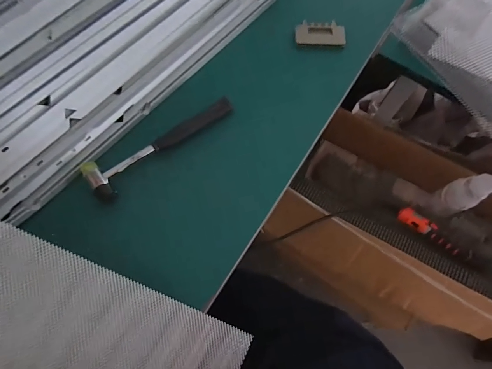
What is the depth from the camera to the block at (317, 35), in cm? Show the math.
Edges: (294, 33), (345, 35)
Real size across the view ≈ 8.7 cm
Size in pixels = √((345 - 294)² + (35 - 33)²) = 51 px
Focal length ≈ 300 px
Distance from the camera = focal length × real size / size in pixels = 300 × 8.7 / 51 = 51.2 cm
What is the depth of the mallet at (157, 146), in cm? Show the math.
Edges: (85, 180), (232, 110)
Real size across the view ≈ 23.8 cm
Size in pixels = √((232 - 85)² + (180 - 110)²) = 163 px
Distance from the camera = focal length × real size / size in pixels = 300 × 23.8 / 163 = 43.8 cm
